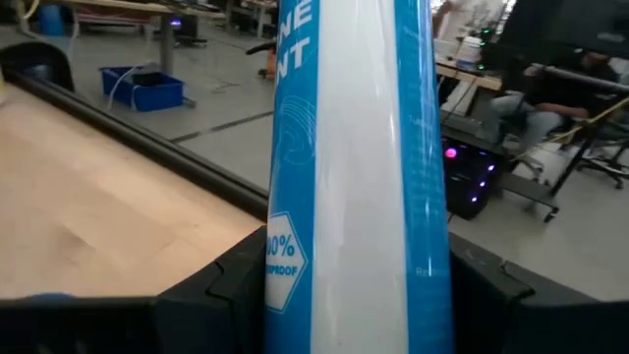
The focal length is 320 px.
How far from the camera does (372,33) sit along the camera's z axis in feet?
0.245

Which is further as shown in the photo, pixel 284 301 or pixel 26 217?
pixel 26 217

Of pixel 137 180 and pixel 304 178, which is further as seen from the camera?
pixel 137 180

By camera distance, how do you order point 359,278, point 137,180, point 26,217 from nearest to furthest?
point 359,278, point 26,217, point 137,180

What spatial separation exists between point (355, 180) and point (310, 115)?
19mm

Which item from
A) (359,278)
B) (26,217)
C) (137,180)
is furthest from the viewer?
(137,180)

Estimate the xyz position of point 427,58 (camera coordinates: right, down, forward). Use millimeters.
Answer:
(28, -30, 80)

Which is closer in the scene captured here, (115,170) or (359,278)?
(359,278)

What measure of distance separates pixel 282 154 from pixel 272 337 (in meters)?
0.042

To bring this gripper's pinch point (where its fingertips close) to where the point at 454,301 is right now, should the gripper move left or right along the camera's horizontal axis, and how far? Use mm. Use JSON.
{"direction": "right", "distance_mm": 23}

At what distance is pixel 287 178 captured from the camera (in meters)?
0.075

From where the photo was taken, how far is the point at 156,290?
0.728 feet

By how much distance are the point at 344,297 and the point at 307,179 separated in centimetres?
2.6

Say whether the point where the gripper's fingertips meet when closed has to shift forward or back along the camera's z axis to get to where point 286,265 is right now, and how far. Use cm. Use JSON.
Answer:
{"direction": "back", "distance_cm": 3.9}

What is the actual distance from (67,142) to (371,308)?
0.413m

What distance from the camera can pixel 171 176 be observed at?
0.342 m

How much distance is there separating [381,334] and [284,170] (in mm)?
41

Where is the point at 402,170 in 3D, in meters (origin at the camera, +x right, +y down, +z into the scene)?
(0.019, -0.002, 0.070)

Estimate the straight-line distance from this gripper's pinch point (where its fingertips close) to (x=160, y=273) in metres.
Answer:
0.186

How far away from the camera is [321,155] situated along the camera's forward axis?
70 millimetres

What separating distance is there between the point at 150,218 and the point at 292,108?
0.830ft

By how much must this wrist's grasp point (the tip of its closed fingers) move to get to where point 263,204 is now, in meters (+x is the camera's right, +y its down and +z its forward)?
(-0.063, 0.006, 0.202)

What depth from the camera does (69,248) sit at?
234 millimetres

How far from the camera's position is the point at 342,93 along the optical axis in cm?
7.2

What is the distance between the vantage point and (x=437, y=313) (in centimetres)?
6.7

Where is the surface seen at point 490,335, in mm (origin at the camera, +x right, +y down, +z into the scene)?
(35, 32, 64)

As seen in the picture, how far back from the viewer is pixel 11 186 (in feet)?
0.898
